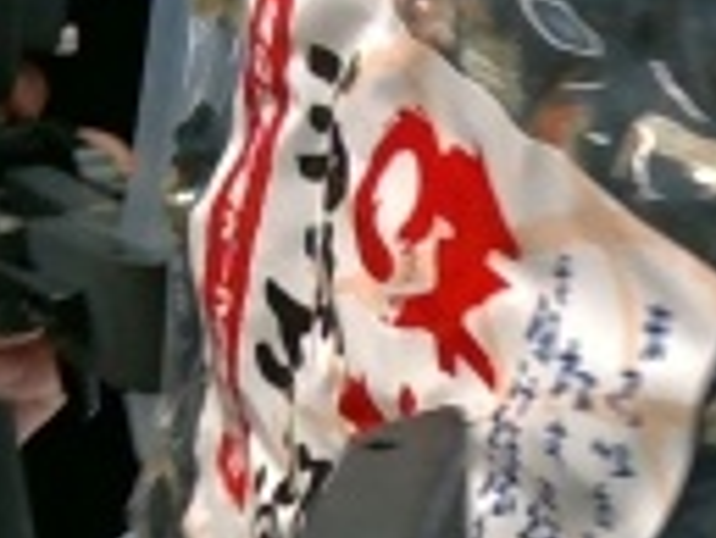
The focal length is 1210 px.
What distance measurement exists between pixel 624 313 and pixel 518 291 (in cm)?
2.0

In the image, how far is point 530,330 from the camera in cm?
12.0

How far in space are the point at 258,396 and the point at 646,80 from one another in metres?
0.10

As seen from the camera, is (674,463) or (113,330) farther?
(113,330)

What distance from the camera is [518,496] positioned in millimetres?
123

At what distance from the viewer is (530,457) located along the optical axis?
0.12 metres

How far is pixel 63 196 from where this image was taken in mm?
270

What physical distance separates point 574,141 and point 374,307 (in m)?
0.05

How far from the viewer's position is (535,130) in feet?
0.43

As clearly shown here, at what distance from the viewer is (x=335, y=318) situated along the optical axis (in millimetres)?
164

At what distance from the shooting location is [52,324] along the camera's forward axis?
22.6 cm

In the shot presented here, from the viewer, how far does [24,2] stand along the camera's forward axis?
296 millimetres

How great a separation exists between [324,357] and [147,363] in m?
0.06

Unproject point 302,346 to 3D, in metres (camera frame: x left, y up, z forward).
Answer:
(0.007, -0.011, 0.172)

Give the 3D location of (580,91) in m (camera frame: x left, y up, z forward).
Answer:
(-0.021, 0.017, 0.113)

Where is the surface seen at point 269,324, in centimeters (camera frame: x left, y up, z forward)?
(1.2, -0.8, 18.0)

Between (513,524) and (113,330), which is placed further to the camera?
(113,330)

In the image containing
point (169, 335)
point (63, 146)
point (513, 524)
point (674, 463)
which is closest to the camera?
point (674, 463)

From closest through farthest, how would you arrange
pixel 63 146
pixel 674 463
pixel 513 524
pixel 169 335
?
pixel 674 463 → pixel 513 524 → pixel 169 335 → pixel 63 146

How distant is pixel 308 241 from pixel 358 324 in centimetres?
1.6

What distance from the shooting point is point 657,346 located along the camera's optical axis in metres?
0.10

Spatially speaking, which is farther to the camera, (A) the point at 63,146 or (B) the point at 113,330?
(A) the point at 63,146
